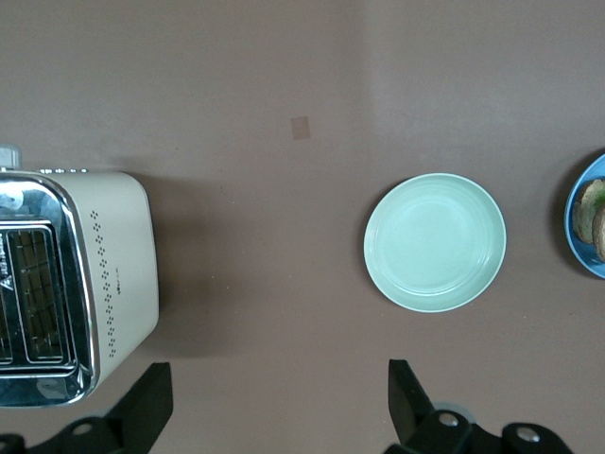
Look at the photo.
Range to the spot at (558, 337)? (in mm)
Roughly 557 mm.
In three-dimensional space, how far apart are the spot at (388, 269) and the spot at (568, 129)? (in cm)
31.7 cm
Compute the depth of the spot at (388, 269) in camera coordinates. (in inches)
Somewhere near 20.9 in.
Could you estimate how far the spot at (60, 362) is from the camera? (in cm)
Somewhere near 37.9 cm.
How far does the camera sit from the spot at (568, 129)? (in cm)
Approximately 50.5 cm.
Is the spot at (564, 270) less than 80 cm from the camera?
Yep.
